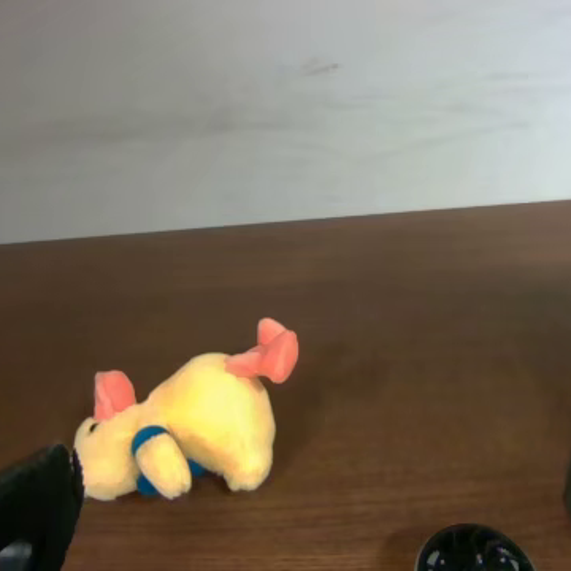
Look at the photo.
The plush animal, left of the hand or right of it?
left

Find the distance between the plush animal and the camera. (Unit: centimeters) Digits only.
28

